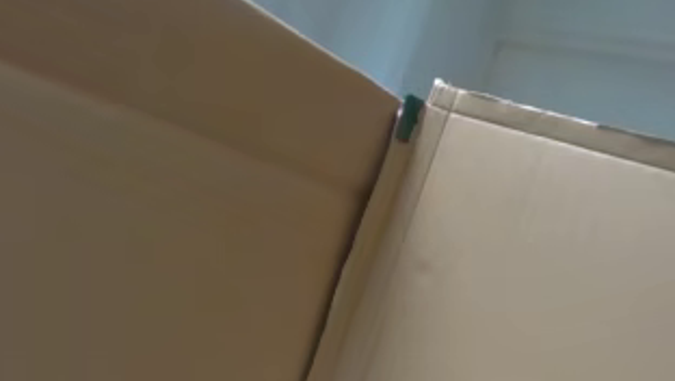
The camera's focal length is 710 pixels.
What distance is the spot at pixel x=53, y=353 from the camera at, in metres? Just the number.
0.633
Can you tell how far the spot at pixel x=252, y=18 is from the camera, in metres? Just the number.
0.739
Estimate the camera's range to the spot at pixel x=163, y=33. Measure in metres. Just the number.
0.666
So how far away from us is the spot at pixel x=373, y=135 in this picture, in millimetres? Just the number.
927
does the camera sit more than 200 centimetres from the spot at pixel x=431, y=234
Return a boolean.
False
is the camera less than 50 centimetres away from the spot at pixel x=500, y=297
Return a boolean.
False
